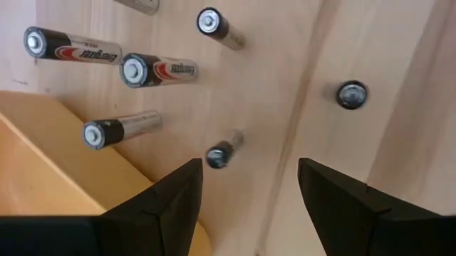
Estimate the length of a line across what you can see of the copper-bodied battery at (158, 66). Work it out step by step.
Actual size ≈ 1.3 cm
Edge pixels: (158, 56), (158, 85)
Size in the image = 85 - 56 = 29 px
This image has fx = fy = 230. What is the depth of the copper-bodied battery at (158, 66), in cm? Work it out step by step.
Depth = focal length * actual size / size in the image = 230 * 1.3 / 29 = 10.3 cm
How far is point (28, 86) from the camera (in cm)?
18.6
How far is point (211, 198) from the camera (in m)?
0.157
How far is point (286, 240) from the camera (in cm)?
14.8
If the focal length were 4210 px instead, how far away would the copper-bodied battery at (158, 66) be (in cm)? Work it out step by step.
Depth = focal length * actual size / size in the image = 4210 * 1.3 / 29 = 188.7 cm
